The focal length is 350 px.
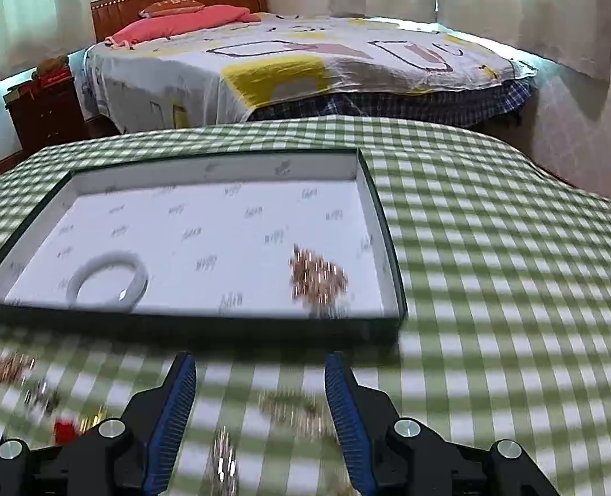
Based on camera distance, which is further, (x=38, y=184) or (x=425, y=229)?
(x=38, y=184)

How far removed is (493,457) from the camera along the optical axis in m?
0.064

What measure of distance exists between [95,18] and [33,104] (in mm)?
757

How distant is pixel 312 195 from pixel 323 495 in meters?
0.261

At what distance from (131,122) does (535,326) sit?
1.351m

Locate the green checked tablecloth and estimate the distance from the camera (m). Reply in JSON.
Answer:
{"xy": [519, 277], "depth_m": 0.257}

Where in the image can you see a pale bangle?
(112,281)

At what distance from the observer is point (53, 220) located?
0.311 metres

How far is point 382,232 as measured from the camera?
0.827 feet

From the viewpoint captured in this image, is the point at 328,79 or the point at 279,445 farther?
the point at 328,79

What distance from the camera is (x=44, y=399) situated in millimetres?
167

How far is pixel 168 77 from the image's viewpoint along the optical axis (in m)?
0.726

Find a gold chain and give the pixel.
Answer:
[296, 412]

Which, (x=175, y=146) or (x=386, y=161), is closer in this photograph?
(x=386, y=161)

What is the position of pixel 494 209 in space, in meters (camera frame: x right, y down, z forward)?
(0.199, -0.042, 0.332)

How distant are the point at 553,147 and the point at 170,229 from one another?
66.99 inches

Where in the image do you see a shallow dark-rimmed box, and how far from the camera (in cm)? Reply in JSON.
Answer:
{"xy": [198, 326], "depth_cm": 19.1}

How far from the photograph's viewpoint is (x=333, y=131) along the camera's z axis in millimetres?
509

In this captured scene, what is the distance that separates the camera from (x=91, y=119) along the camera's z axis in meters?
1.982

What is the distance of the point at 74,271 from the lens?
258 millimetres

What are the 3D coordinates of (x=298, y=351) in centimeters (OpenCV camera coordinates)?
(-0.3, 6.3, 20.8)
